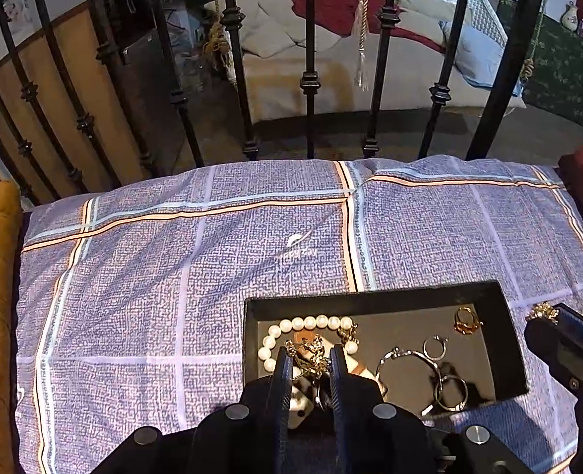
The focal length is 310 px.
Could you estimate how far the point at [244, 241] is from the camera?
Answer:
~0.281 m
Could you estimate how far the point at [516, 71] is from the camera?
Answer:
~0.368 m
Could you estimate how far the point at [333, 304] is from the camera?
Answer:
~0.216 m
